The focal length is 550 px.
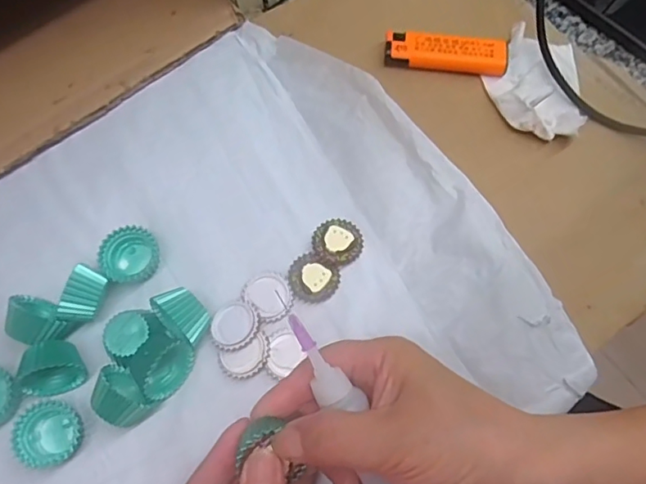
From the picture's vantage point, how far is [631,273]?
316mm

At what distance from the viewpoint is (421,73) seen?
358mm

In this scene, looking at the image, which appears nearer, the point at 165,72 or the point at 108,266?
the point at 108,266

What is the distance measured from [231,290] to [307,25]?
19.3 cm

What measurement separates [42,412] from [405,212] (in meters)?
0.224

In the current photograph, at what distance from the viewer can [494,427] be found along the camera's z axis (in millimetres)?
223

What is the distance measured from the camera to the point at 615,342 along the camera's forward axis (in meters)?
1.002

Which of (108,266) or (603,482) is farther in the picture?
(108,266)

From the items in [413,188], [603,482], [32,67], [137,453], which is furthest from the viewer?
[32,67]

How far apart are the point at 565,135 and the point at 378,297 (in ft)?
0.517

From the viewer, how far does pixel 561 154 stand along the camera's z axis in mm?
344

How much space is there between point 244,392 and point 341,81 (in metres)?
0.196

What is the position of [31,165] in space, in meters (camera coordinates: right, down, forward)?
(-0.182, -0.048, 0.347)

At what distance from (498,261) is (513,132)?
0.304 ft

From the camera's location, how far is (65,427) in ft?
0.952

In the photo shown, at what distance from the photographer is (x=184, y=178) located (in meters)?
0.344

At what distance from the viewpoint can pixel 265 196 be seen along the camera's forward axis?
336 millimetres

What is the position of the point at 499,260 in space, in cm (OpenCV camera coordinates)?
(10.0, 1.0, 30.6)

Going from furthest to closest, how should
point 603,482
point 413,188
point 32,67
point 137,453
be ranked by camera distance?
point 32,67, point 413,188, point 137,453, point 603,482

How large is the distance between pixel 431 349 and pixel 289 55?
0.208 meters

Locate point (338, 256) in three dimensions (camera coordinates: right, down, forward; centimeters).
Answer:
(0.9, 0.8, 31.3)

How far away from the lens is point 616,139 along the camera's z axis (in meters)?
0.349

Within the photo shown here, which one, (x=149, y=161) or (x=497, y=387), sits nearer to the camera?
(x=497, y=387)
